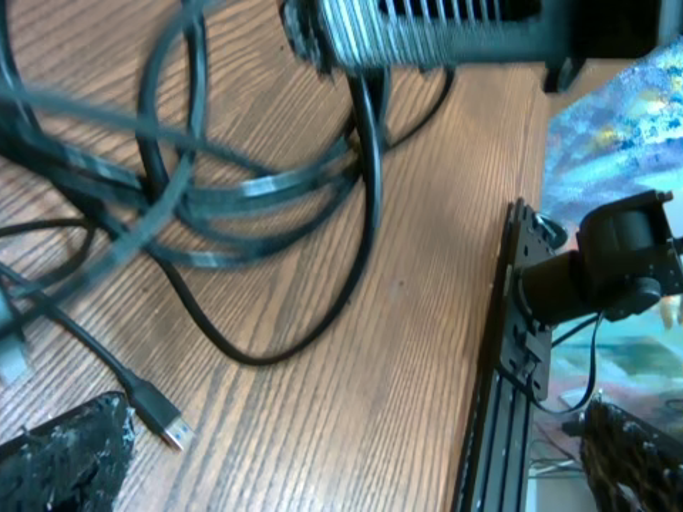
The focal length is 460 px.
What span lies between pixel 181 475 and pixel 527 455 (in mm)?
279

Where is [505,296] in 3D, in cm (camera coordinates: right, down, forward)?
(16.1, 3.9, 44.3)

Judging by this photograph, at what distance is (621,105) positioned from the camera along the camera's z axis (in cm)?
82.4

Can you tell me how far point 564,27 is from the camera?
0.404ft

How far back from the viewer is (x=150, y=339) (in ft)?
0.844

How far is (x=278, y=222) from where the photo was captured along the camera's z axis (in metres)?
0.339

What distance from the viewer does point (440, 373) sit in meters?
0.382

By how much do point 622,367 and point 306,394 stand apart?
1.313 m

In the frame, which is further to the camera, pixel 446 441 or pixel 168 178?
pixel 446 441

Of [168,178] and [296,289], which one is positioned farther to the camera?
[296,289]

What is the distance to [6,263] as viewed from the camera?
231mm

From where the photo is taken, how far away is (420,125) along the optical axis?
1.682 ft

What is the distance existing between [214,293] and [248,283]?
0.082 feet

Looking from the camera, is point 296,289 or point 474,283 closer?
point 296,289

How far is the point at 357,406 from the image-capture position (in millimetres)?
321

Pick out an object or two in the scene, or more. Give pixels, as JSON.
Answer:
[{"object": "cords", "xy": [194, 201]}]

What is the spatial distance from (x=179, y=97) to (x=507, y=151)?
1.480 ft

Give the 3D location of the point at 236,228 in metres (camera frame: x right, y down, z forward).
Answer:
(-0.071, -0.019, 0.318)
